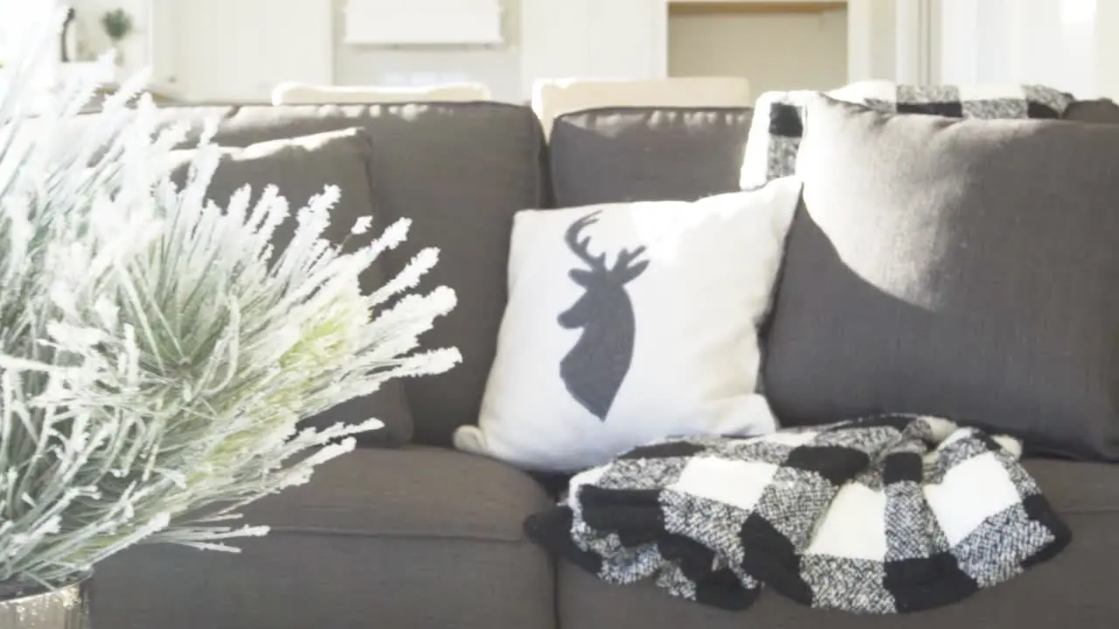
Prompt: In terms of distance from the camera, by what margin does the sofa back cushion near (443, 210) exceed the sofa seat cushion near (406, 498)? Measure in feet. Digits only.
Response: 2.1

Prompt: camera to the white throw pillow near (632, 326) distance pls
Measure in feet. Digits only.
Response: 9.0

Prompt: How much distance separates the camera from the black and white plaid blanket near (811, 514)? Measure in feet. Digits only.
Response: 7.6

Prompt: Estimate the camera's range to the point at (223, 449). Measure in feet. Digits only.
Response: 5.3

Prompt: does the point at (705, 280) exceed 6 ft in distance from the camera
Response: yes

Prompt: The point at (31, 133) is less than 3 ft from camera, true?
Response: no

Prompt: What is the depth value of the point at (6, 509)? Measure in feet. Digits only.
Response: 5.1

